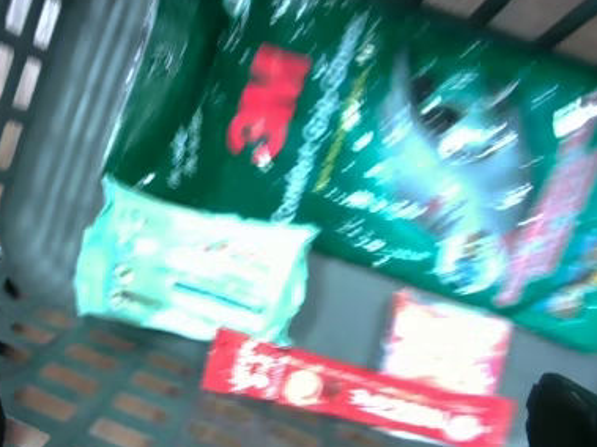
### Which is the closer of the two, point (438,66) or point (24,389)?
point (24,389)

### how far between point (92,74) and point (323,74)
about 132mm

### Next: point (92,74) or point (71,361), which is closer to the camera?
point (71,361)

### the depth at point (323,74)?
about 271mm

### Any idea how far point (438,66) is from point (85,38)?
about 195mm

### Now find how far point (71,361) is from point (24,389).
about 30mm

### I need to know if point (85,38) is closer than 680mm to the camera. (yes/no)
yes

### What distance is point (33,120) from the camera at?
about 276mm

